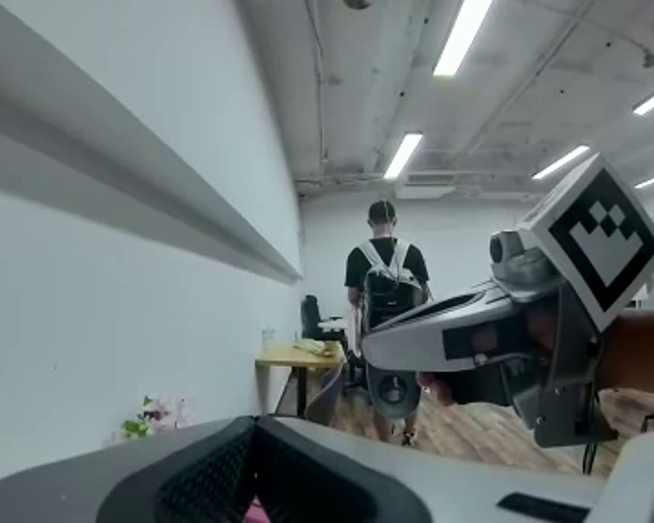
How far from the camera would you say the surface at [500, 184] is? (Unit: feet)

17.3 ft

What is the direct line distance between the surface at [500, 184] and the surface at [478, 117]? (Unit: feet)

6.4 ft

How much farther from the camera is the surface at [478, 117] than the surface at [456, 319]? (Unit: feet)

12.0 ft

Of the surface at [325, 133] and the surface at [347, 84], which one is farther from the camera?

the surface at [325, 133]

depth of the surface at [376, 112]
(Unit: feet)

11.4 ft

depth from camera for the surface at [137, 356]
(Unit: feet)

1.8 ft

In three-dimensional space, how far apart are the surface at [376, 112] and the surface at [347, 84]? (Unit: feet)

2.2 ft

